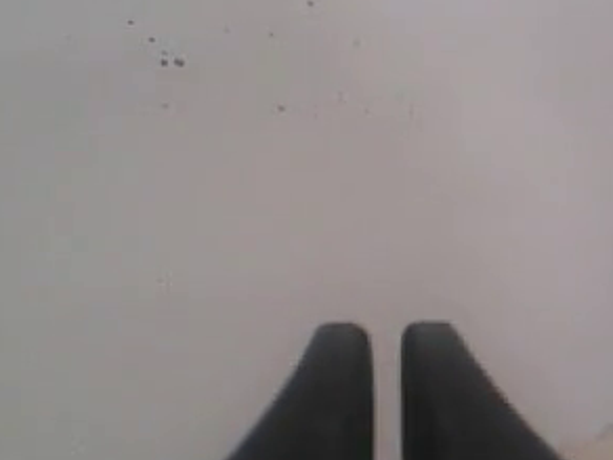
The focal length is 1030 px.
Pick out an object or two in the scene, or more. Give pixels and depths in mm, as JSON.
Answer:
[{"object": "wall", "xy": [164, 55], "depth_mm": 568}]

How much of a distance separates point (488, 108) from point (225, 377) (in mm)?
221

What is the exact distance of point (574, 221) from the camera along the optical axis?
64.2cm

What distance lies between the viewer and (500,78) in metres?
0.61

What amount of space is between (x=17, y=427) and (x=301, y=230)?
0.614 feet

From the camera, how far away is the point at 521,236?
636 millimetres

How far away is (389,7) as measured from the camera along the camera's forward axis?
23.13 inches

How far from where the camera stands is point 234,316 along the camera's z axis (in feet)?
1.99

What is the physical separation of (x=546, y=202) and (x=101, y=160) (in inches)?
10.59

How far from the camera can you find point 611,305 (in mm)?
663

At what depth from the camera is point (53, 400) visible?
0.59 m

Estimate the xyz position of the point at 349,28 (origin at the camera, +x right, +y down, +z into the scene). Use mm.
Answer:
(24, -115, 585)

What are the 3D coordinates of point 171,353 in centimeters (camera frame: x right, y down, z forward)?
(-7.6, 7.0, 60.2)

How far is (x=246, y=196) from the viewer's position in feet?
1.95

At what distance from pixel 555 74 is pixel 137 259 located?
271 millimetres
